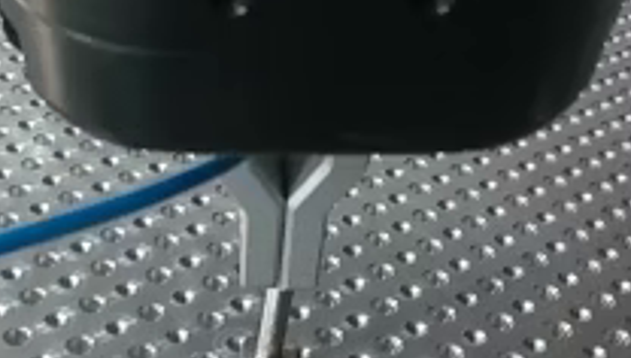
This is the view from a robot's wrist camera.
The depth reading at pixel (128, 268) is 32 cm.
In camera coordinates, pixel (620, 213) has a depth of 40 cm.
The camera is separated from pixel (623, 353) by 33 cm.
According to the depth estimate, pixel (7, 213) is 33 cm from the camera.
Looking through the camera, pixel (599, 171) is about 43 cm away.
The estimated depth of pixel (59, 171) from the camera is 36 cm.
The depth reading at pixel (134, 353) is 29 cm.
